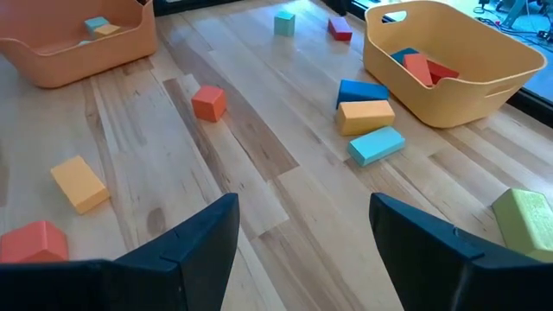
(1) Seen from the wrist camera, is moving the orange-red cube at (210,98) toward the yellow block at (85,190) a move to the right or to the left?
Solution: Left
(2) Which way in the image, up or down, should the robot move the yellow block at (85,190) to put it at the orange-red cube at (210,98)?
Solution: Up
